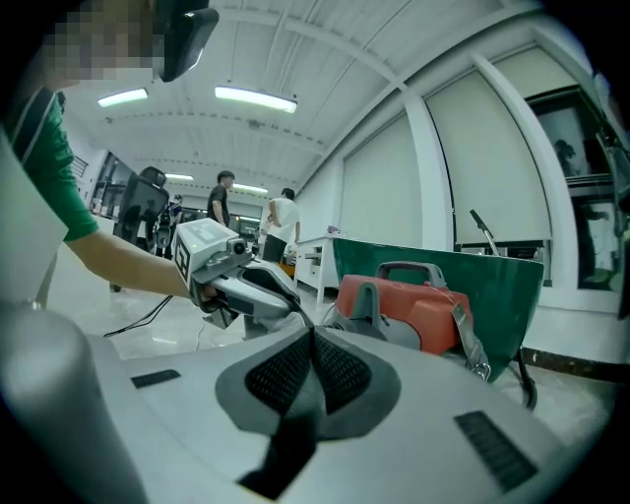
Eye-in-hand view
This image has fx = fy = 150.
(1) Which one is more distant from the lens: the surface at (225, 288) or the surface at (333, 293)?
Solution: the surface at (333, 293)
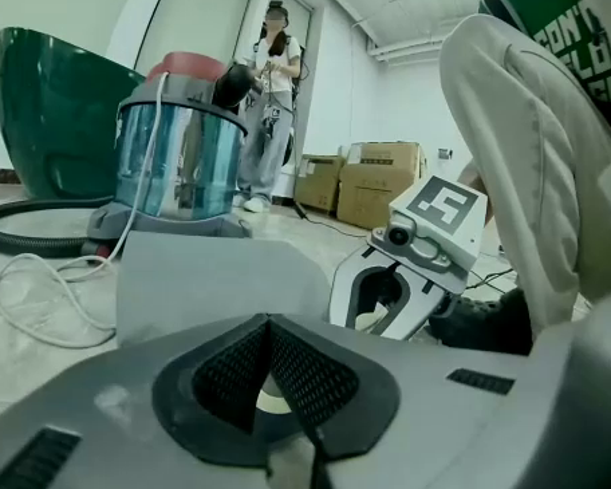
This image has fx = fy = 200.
(2) Which one is more distant from the lens: the surface at (185, 188) or the surface at (375, 79)?
Solution: the surface at (375, 79)
